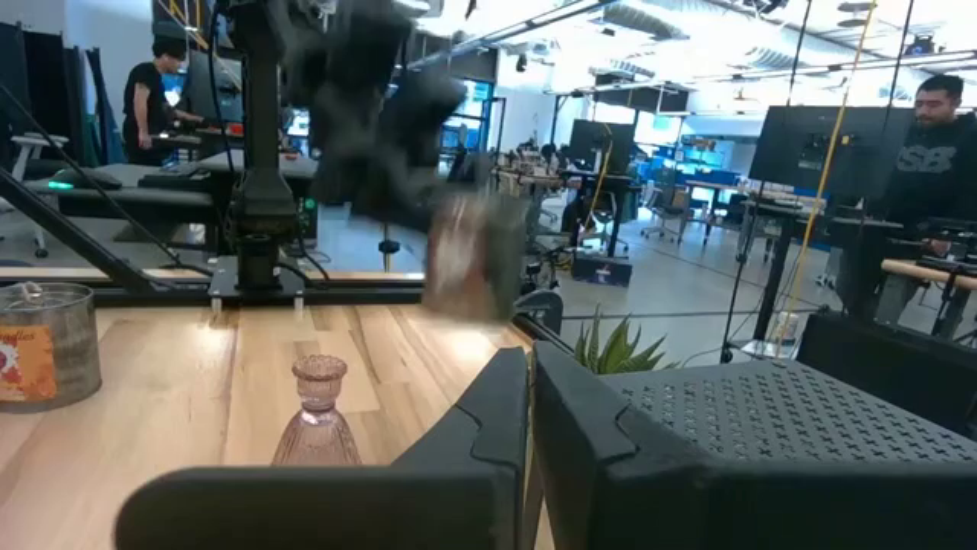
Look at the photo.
Prompt: Please say whether the potted plant located at 612,361 lies to the right of the robot's hand.
Response: Yes

Prompt: How far is it, along the gripper's heading, from the fingertips to the potted plant located at 612,361?
Response: 10.5 inches

